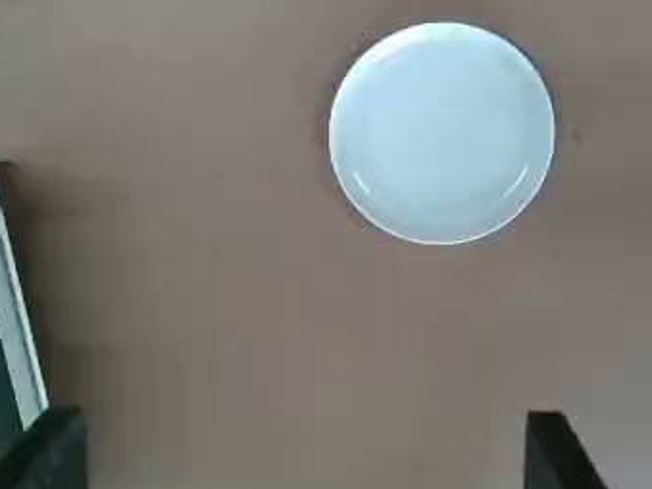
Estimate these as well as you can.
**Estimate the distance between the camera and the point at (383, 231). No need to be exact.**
Around 66 centimeters

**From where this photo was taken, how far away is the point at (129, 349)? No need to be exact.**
Around 71 centimeters

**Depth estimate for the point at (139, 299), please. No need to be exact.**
Around 69 centimeters

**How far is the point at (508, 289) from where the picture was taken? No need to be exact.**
Around 66 centimeters

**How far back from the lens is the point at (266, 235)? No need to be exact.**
Around 67 centimeters

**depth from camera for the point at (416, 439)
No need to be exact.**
Around 72 centimeters

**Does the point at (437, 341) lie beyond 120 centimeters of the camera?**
Nope

